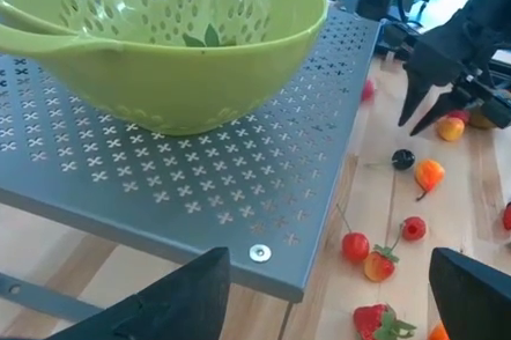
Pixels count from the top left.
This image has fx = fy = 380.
1. How far is the light green colander from my fingertips? Report lengths in inches. Number only.
3.4
2. How far is the strawberry at (382, 329) from my fingertips? Report lengths in inches. Number only.
7.6
3. How far is the dark round berry at (401, 159) from my fingertips? Report lengths in inches. Number only.
13.7
